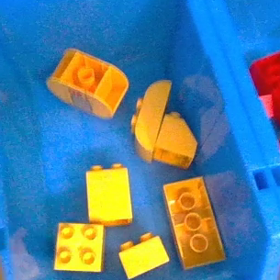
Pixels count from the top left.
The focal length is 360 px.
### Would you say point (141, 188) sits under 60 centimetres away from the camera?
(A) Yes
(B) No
A

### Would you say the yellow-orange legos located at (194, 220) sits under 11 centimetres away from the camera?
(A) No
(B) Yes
A

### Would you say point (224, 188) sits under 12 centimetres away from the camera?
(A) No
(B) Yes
A

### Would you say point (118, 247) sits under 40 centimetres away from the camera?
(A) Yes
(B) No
A

